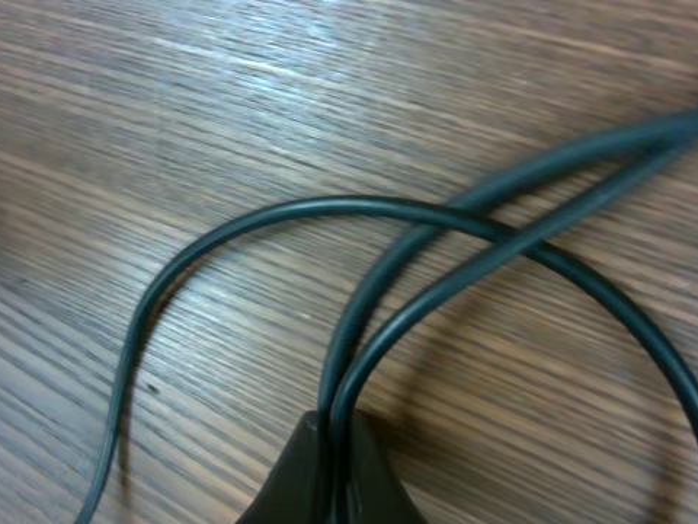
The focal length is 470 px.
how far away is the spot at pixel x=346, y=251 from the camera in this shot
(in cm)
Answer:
Estimated at 9.0 cm.
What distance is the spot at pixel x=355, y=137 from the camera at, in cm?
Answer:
The camera is 8.5 cm from the spot at pixel x=355, y=137.
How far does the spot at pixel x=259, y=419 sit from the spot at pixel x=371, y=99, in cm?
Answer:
Around 7.2 cm, point to point.
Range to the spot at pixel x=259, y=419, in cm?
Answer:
That's 10.6 cm.
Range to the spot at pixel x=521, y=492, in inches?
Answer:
The depth is 3.5 in.
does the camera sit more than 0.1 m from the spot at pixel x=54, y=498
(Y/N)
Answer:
Y
